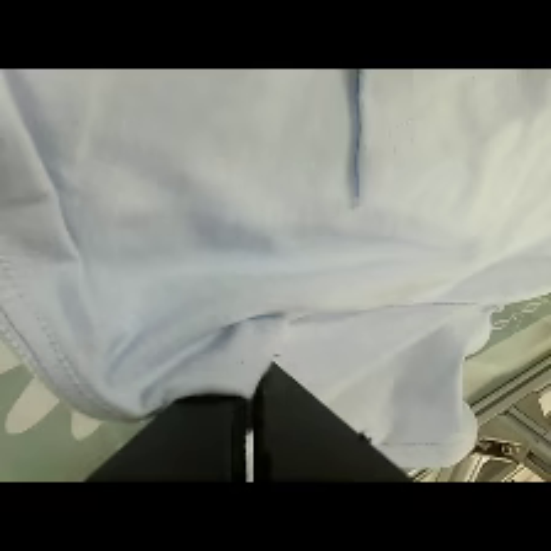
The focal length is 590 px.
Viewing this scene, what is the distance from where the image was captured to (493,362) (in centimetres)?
38.3

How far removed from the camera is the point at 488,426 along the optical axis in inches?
15.39

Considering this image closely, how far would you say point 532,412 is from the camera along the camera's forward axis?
40.2 centimetres

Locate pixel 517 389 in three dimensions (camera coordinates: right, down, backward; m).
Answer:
(0.185, 0.074, -0.418)

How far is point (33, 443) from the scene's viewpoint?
178 mm

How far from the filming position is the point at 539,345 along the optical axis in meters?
0.425

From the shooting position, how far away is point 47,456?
184 millimetres

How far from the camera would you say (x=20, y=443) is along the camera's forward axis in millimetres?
175

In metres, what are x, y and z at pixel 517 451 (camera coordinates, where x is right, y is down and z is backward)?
(0.169, 0.108, -0.383)

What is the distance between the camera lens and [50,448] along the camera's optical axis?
183 mm

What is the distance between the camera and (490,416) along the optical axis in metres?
0.394
